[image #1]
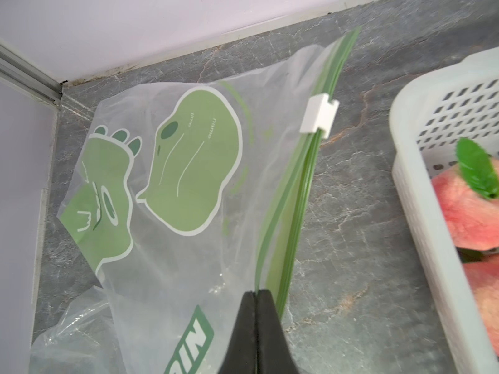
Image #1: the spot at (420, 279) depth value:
0.217 metres
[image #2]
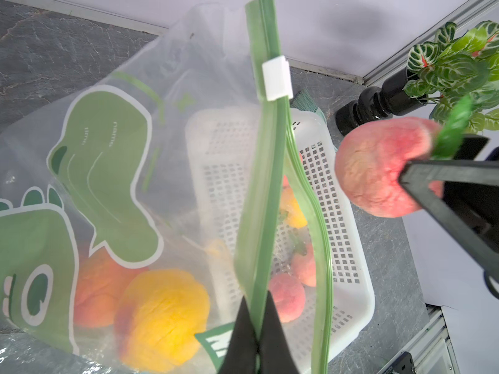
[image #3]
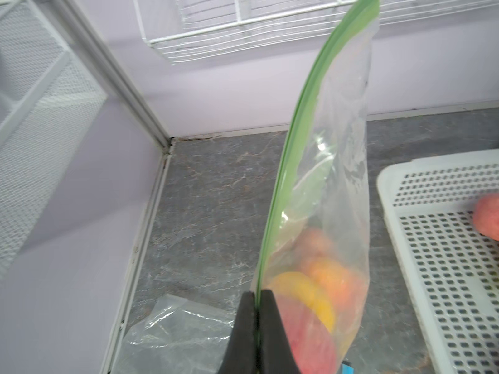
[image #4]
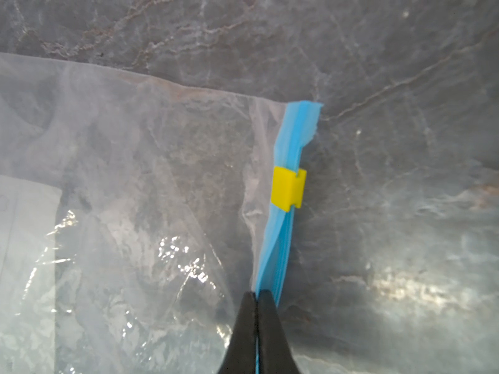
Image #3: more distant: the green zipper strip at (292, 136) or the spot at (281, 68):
the spot at (281, 68)
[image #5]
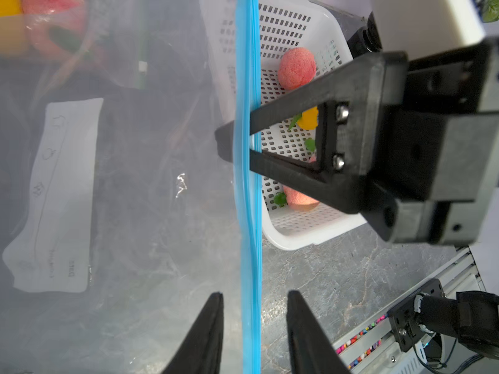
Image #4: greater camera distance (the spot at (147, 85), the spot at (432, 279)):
the spot at (147, 85)
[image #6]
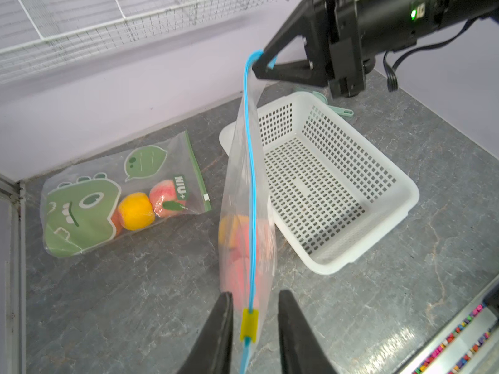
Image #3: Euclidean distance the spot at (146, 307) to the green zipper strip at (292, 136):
0.461 metres
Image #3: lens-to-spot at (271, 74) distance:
0.481 metres
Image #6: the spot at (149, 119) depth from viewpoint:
0.633 metres
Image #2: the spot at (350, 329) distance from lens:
0.322 metres
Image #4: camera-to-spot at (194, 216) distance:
0.105 metres
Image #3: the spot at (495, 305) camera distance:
0.309 metres
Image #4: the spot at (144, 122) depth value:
0.104 metres
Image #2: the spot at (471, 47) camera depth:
0.320 metres
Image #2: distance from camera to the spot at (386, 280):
0.546 metres
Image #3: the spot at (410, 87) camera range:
0.485 metres
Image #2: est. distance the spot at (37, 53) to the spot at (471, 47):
0.643 metres
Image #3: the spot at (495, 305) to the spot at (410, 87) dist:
0.422 metres
